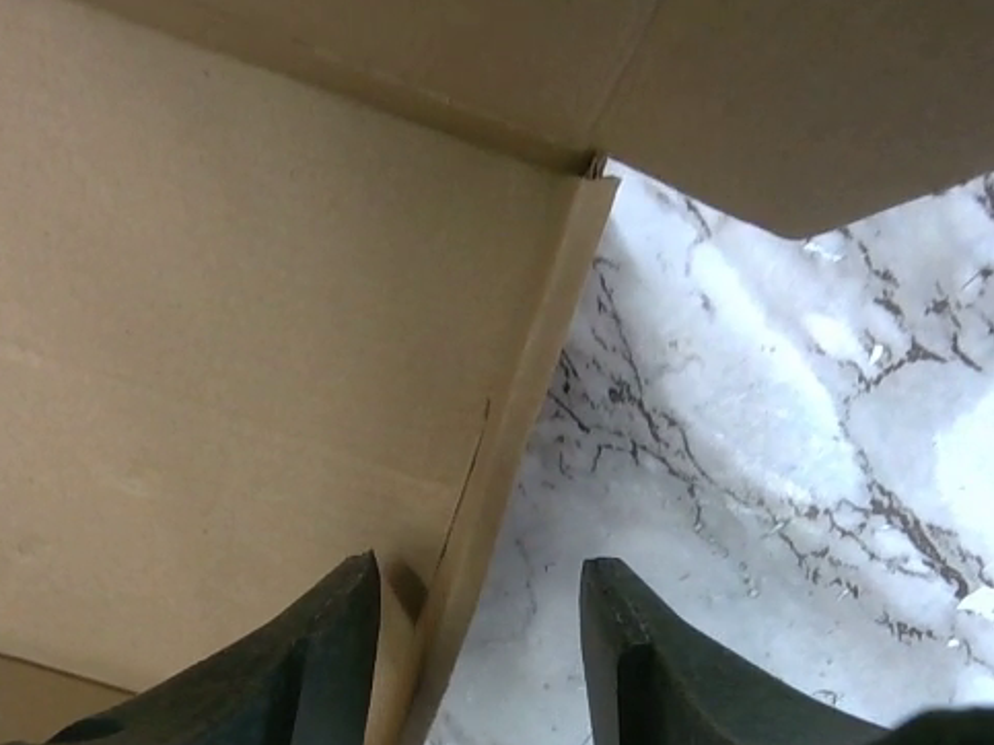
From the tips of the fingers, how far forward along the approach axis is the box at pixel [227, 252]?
Approximately 4.4 cm.
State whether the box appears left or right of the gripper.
Left.
